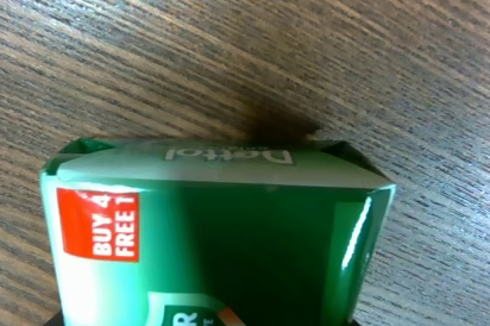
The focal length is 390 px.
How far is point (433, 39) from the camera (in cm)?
7.7
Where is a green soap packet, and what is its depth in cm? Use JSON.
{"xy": [213, 234], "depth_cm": 5.9}
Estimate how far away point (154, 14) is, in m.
0.07
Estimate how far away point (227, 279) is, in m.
0.06
